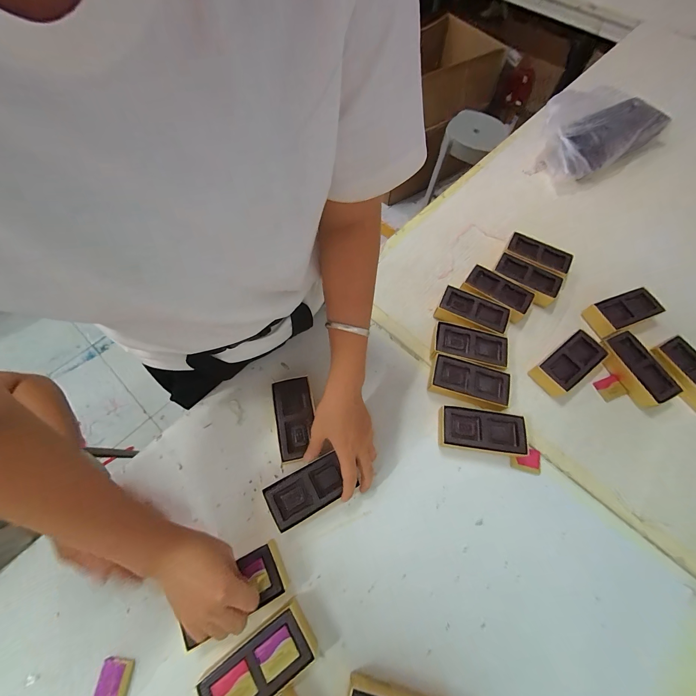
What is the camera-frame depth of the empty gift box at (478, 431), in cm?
42.6
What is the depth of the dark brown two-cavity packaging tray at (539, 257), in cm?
56.8
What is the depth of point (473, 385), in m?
0.438
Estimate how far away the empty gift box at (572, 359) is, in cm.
47.5
